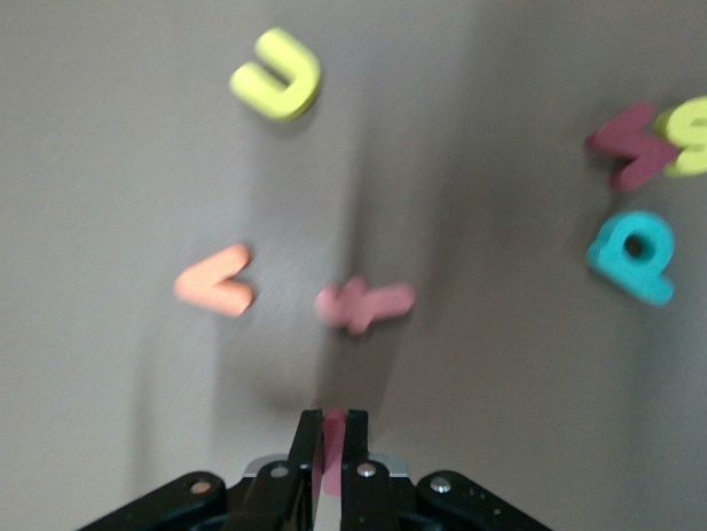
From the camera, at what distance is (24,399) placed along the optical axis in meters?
0.165

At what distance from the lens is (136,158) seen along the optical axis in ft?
0.518

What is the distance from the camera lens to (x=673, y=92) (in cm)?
15.5

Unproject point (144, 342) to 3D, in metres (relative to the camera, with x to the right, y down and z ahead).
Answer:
(-0.076, 0.028, 0.163)

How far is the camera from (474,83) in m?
0.155

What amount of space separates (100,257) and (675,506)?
235mm

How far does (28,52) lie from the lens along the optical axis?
15.5 cm

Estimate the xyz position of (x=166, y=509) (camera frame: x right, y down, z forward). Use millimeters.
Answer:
(-43, 56, 101)

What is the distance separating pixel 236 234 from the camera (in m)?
0.160

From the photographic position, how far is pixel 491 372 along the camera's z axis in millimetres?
163

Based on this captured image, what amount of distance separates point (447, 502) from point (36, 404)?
15.3 cm

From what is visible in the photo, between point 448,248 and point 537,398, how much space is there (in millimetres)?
66

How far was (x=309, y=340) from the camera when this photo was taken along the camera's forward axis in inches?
6.42

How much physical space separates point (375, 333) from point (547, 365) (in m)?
0.065

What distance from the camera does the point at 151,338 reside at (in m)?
0.163

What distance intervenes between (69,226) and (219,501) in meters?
0.112

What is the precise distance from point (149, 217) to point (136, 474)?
0.318 ft

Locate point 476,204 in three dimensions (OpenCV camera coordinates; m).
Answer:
(0.044, -0.022, 0.159)
